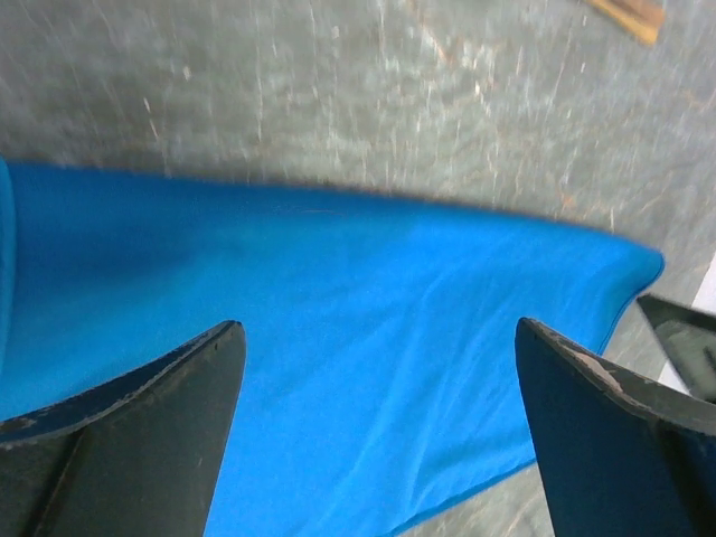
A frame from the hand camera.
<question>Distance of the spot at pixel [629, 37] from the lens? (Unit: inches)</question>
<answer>approx. 11.9 in</answer>
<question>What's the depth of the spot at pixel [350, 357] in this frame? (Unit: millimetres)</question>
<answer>approx. 242 mm</answer>
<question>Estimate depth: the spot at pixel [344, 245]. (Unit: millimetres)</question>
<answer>approx. 212 mm</answer>
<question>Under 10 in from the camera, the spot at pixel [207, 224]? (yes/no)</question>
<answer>yes</answer>
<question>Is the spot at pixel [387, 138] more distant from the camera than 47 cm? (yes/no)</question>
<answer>no</answer>
